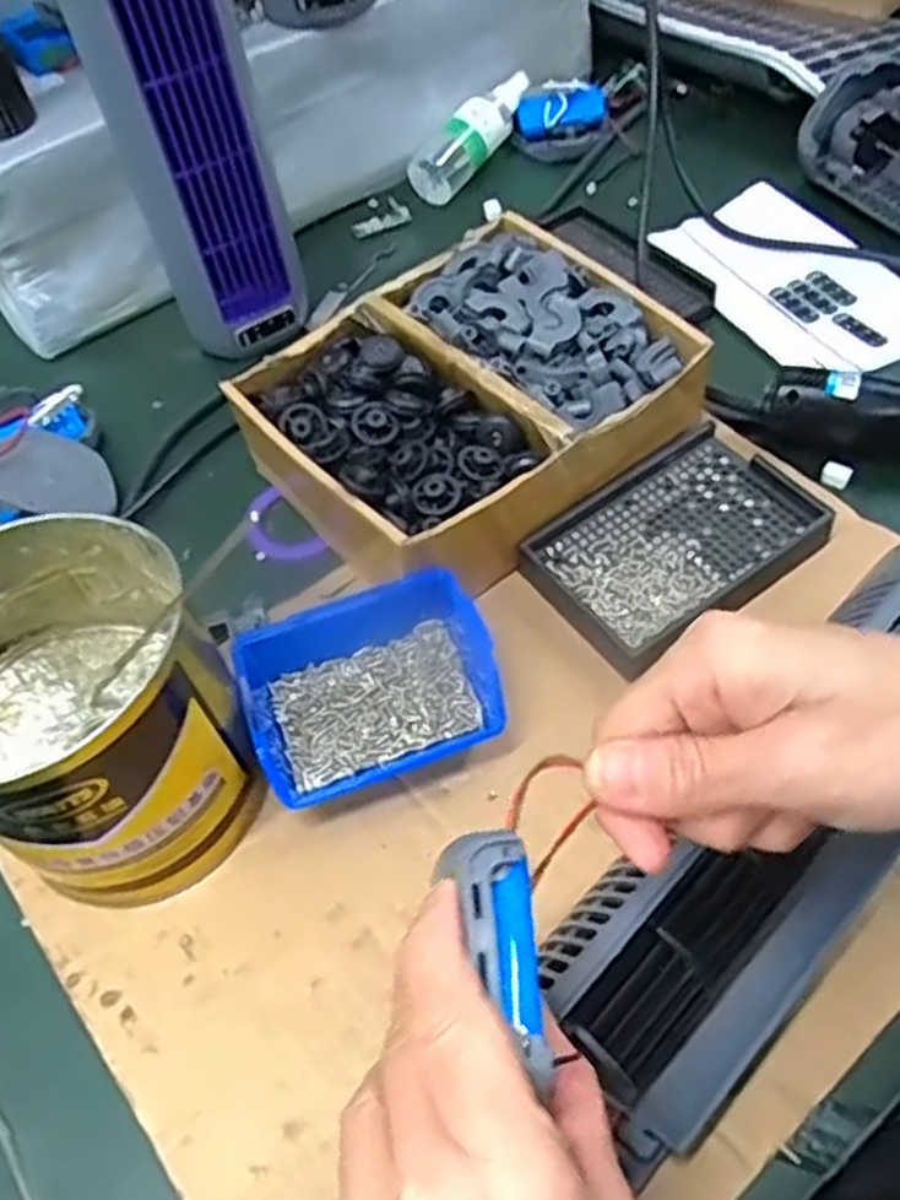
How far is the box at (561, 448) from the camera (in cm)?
51.7
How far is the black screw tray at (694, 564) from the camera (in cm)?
48.5
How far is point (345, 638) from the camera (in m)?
0.42
